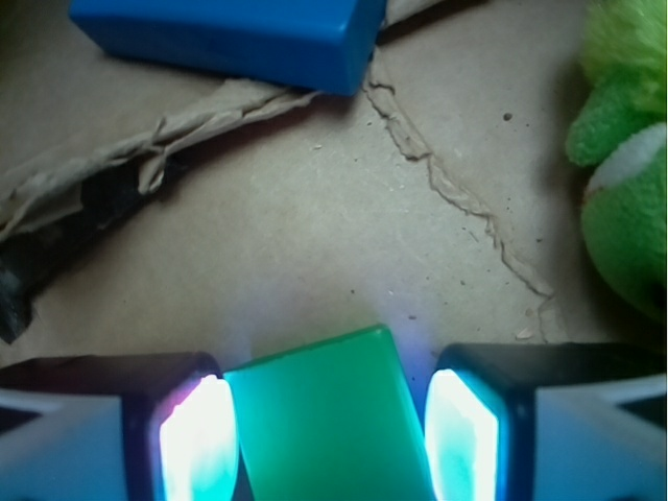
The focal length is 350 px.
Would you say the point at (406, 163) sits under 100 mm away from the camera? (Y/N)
Y.
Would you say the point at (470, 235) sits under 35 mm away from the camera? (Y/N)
N.
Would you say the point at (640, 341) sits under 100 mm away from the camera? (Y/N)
Y.
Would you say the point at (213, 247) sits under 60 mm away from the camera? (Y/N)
N.
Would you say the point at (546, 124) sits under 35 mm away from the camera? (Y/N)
N.
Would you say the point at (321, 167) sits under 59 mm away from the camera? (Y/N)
N.
